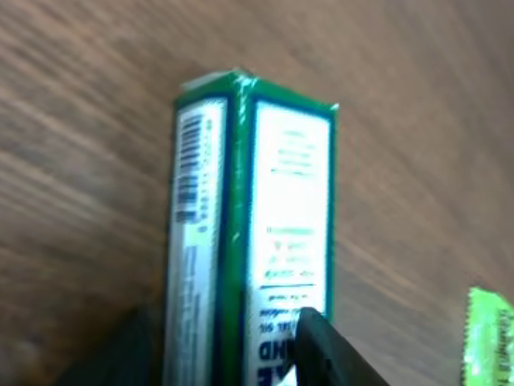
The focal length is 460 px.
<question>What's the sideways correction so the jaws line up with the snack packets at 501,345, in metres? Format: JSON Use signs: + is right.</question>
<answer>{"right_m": 0.129}</answer>
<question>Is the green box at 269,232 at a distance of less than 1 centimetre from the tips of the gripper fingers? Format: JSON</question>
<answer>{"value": false}</answer>
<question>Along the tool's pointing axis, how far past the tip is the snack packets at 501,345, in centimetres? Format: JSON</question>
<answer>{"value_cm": 8.4}</answer>
